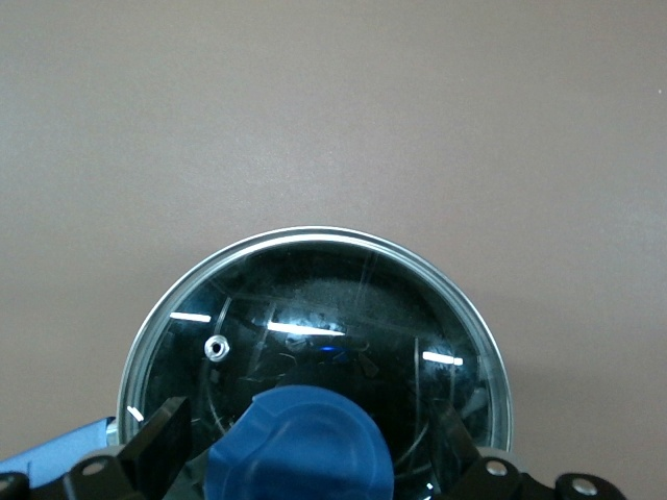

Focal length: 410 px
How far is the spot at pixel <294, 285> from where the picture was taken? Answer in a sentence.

The distance between the lens and the spot at pixel <294, 285> is 179 mm.

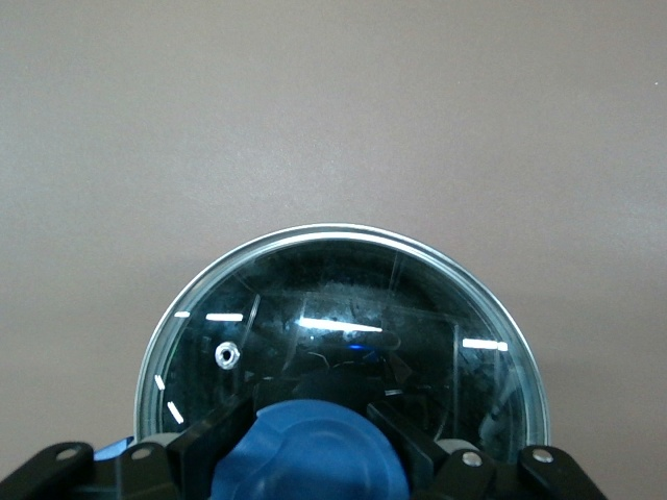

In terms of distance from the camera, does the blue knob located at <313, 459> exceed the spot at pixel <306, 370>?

No.

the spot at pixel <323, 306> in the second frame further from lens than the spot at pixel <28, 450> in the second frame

No.

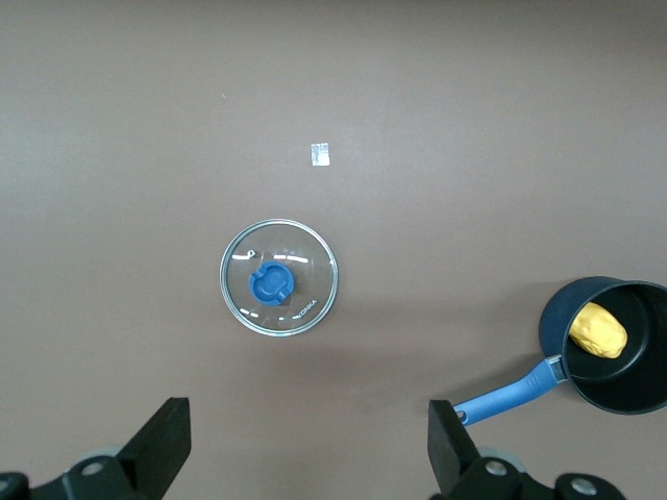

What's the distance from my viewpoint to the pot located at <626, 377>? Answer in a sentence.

From where the picture was taken, the pot located at <626, 377> is about 564 mm away.

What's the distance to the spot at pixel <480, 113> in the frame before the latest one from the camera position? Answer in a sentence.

Measured from the camera, the spot at pixel <480, 113> in the frame before the latest one is 265 mm away.

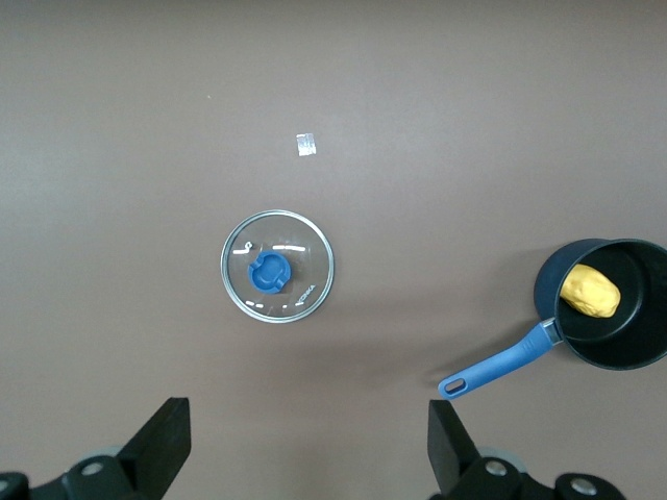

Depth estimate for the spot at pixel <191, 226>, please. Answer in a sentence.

From the viewpoint of this photo, the spot at pixel <191, 226> is 617 mm away.

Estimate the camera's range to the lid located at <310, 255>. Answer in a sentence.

Seen from the camera, the lid located at <310, 255> lies at a depth of 609 mm.

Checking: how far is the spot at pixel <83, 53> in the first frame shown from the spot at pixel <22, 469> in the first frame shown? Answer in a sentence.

The distance from the spot at pixel <83, 53> in the first frame shown to the spot at pixel <22, 469> in the first frame shown is 250 mm.

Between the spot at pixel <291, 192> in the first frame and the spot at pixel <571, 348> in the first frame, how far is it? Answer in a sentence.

The real-world distance between the spot at pixel <571, 348> in the first frame and the spot at pixel <291, 192> in the first frame is approximately 208 mm.

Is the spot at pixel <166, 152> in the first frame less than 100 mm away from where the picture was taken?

No.

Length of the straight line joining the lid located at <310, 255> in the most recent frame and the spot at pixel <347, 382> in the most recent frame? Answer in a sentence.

The lid located at <310, 255> in the most recent frame and the spot at pixel <347, 382> in the most recent frame are 207 mm apart.

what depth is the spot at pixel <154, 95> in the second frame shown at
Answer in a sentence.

The distance between the lens and the spot at pixel <154, 95> in the second frame shown is 271 mm.

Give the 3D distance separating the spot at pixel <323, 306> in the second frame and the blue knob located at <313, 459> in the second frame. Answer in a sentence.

From the spot at pixel <323, 306> in the second frame to the blue knob located at <313, 459> in the second frame it is 69 mm.

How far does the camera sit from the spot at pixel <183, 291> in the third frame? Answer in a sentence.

The distance from the camera to the spot at pixel <183, 291> in the third frame comes out to 600 mm.

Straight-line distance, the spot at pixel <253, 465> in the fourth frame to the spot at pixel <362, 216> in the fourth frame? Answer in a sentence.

A straight line from the spot at pixel <253, 465> in the fourth frame to the spot at pixel <362, 216> in the fourth frame would be 441 mm long.

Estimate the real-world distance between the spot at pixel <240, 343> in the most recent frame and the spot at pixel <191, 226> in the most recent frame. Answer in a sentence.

distance from the spot at pixel <240, 343> in the most recent frame to the spot at pixel <191, 226> in the most recent frame is roughly 196 mm

